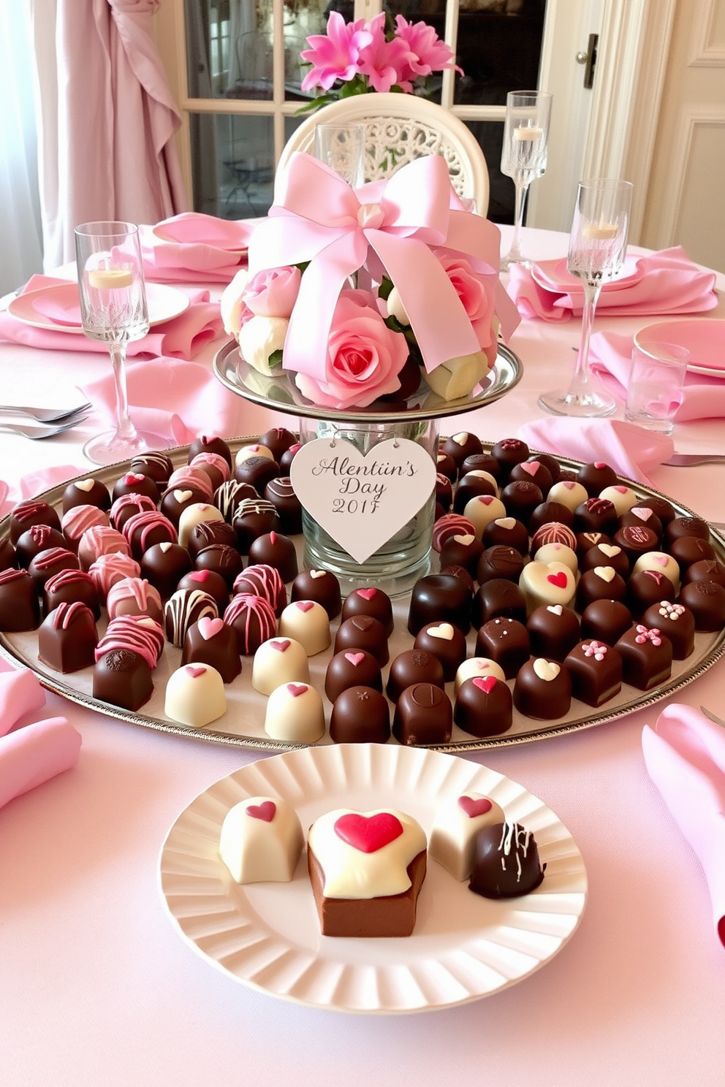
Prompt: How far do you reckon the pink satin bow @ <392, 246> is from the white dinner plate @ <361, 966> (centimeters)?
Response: 41.0 cm

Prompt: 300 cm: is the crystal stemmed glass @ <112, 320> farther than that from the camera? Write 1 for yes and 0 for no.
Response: 0

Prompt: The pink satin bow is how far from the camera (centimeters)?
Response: 88.6 cm

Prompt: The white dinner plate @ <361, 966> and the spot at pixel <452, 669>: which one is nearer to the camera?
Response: the white dinner plate @ <361, 966>

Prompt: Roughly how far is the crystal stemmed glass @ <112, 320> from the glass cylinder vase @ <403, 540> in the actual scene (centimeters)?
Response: 32.4 cm

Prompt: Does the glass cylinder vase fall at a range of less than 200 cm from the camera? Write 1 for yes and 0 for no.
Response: 1

